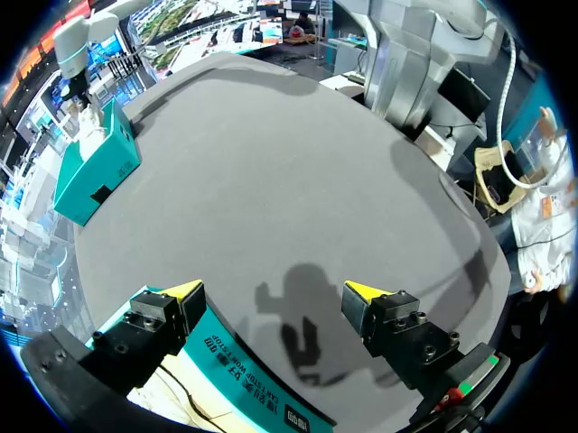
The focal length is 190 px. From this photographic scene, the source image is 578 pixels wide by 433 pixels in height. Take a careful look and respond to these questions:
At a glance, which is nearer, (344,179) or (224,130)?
(344,179)

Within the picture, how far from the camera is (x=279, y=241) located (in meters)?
0.322

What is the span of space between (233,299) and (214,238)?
0.113 meters

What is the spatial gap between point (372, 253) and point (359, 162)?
19.6 cm

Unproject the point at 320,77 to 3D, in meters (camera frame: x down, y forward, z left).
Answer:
(-1.725, 1.881, -0.458)

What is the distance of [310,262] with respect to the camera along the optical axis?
12.04 inches

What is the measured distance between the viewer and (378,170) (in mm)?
372

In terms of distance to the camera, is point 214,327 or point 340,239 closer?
point 214,327

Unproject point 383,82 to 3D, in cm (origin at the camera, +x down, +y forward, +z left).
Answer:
(-54.0, 55.2, -40.4)

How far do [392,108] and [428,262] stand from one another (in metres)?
0.675

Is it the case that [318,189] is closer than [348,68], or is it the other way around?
[318,189]

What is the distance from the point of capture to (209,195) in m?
0.364

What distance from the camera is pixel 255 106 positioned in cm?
47.1

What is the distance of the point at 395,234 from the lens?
0.317 metres

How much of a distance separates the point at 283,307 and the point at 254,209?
0.584 ft

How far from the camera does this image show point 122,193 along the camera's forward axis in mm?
381

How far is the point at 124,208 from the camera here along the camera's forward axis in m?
0.362

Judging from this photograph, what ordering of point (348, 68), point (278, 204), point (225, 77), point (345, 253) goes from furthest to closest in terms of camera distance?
point (348, 68), point (225, 77), point (278, 204), point (345, 253)

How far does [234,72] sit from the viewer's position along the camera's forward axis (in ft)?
1.919

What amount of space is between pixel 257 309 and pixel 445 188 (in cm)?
50.8

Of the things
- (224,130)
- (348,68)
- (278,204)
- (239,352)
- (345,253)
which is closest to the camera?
(239,352)

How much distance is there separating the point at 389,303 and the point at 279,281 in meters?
0.242

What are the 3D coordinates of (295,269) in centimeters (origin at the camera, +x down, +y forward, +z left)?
(8.7, 30.3, -2.0)
